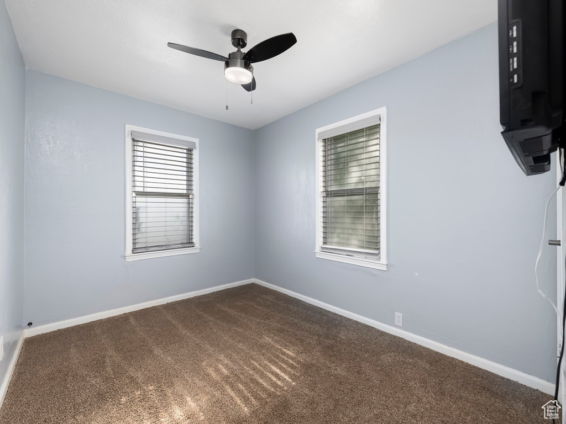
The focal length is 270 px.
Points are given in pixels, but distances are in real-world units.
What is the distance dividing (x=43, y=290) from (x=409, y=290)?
361 centimetres

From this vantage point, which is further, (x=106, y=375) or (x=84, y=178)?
(x=84, y=178)

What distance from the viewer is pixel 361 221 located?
9.85 feet

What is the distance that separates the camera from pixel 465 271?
7.07ft

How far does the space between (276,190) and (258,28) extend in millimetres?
2298

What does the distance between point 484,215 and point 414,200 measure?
55 centimetres

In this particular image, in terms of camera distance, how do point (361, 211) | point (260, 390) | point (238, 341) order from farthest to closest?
point (361, 211) > point (238, 341) > point (260, 390)

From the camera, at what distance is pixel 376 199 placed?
9.36 ft

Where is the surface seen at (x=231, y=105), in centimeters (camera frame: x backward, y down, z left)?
(-351, -140, 68)

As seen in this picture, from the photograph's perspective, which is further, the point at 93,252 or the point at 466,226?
the point at 93,252

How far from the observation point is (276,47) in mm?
1924

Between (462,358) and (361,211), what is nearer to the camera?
(462,358)

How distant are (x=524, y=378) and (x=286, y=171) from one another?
3136 millimetres

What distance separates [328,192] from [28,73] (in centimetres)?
333

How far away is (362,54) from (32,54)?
294 cm

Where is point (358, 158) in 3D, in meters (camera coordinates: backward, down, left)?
(-3.03, -0.60, -0.85)

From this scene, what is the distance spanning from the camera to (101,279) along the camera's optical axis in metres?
3.06

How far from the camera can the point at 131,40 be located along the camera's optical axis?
220 cm

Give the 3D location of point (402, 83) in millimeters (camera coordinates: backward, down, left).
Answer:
(-2549, -1218, -1135)

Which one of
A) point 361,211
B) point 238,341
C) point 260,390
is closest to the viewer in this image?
point 260,390

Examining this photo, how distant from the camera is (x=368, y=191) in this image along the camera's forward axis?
290cm

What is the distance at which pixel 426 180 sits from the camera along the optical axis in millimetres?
2396

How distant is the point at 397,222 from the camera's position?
2.61 m
